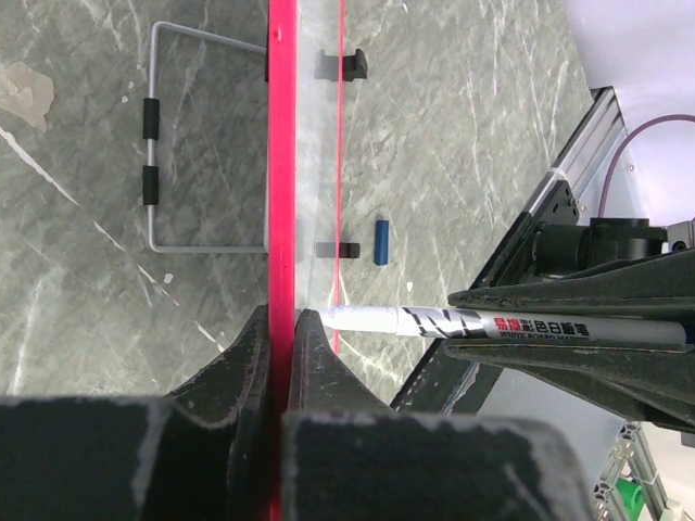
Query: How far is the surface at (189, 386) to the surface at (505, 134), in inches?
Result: 21.6 in
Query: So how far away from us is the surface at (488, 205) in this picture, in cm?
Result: 54.9 cm
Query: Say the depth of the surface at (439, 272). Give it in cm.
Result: 50.4 cm
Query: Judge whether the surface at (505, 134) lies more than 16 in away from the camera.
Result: yes
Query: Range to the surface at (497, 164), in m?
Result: 0.554 m
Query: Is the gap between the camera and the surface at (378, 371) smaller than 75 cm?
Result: yes
